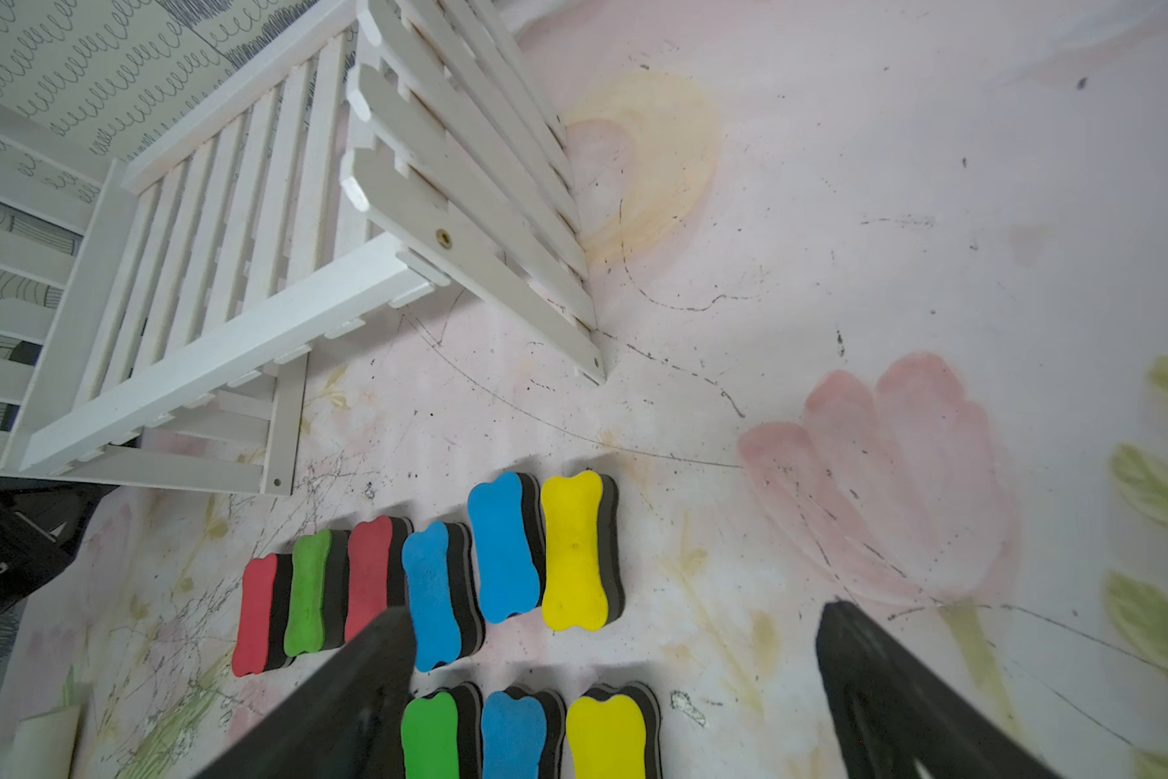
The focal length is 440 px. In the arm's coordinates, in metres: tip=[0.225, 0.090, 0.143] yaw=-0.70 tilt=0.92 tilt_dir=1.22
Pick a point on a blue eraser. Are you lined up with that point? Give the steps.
Blue eraser: at (506, 521)
Where the gripper would land if lowered straight down: (726, 596)
Error right in the image: about -0.116 m
Error up in the image: about 0.033 m
Image right, in the arm's axes = (cos(yaw), sin(yaw)) = (cos(-0.70), sin(-0.70)) = (0.765, -0.644)
Image up, in the arm's axes = (-sin(yaw), cos(yaw)) = (0.644, 0.765)
Move = error right * image right + error up * image up = -0.116 * (0.765, -0.644) + 0.033 * (0.644, 0.765) = (-0.067, 0.100) m
Target = tip + move = (0.225, 0.090) + (-0.067, 0.100) = (0.158, 0.190) m
Distance to move = sqrt((-0.067)^2 + 0.100^2) = 0.120 m
Lined up (within 0.02 m)? 0.120 >= 0.02, so no
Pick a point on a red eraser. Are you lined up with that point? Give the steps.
Red eraser: at (266, 578)
Where the gripper would land if lowered straight down: (726, 596)
Error right in the image: about -0.323 m
Error up in the image: about 0.001 m
Image right, in the arm's axes = (cos(yaw), sin(yaw)) = (cos(-0.70), sin(-0.70)) = (0.765, -0.644)
Image up, in the arm's axes = (-sin(yaw), cos(yaw)) = (0.644, 0.765)
Move = error right * image right + error up * image up = -0.323 * (0.765, -0.644) + 0.001 * (0.644, 0.765) = (-0.246, 0.209) m
Target = tip + move = (0.225, 0.090) + (-0.246, 0.209) = (-0.021, 0.299) m
Distance to move = sqrt((-0.246)^2 + 0.209^2) = 0.323 m
Lined up (within 0.02 m)? 0.323 >= 0.02, so no
